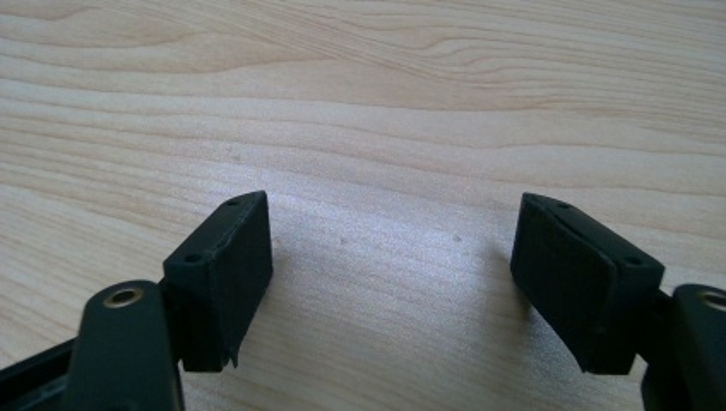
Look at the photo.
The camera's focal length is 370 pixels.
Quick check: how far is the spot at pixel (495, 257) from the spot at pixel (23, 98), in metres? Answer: Approximately 0.172 m
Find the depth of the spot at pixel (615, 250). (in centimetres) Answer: Approximately 6.4 cm
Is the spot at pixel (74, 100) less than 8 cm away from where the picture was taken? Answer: No
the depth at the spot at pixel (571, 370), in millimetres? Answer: Approximately 92 mm
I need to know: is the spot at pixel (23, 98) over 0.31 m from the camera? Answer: No
